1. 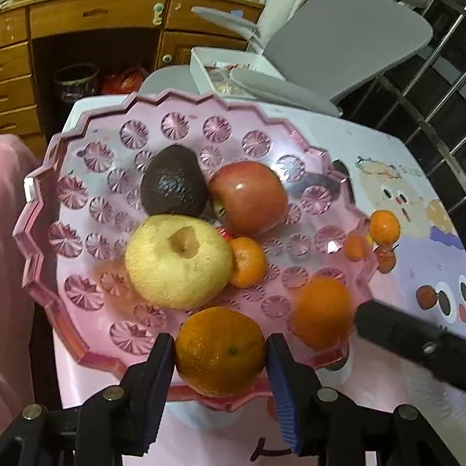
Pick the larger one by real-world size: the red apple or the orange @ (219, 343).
red apple
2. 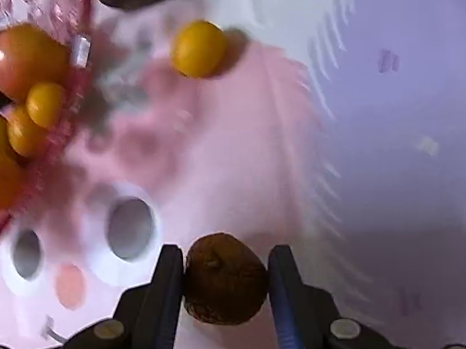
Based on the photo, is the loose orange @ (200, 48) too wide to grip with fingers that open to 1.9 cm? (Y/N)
Y
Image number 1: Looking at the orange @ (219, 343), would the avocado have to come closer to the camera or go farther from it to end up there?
closer
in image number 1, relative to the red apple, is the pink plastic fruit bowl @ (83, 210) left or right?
left
